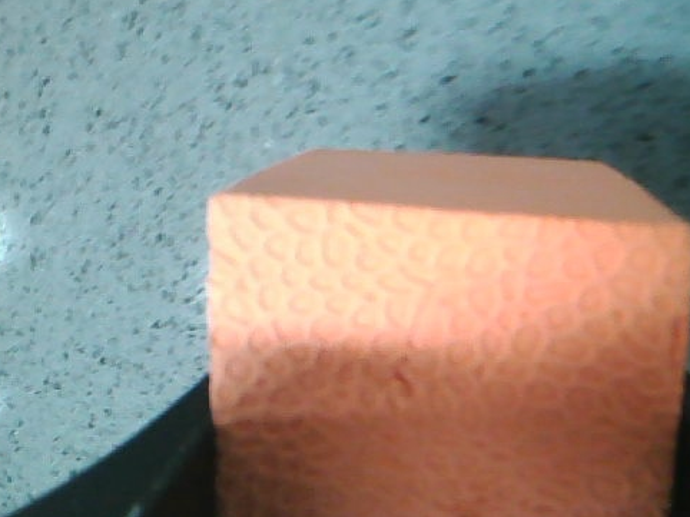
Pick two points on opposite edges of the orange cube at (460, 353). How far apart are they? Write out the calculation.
True span ≈ 5.9 cm
Endpoints: (211, 353), (686, 353)
Span in pixels = 686 - 211 = 475 px
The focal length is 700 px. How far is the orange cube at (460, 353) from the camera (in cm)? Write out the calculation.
Distance from the camera = focal length × true span / span in pixels = 700 × 5.9 / 475 = 8.7 cm
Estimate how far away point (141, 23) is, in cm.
20.6
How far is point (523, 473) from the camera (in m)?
0.089
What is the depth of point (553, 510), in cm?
8.9
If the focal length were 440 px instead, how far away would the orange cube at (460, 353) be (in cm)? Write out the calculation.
Distance from the camera = focal length × true span / span in pixels = 440 × 5.9 / 475 = 5.5 cm
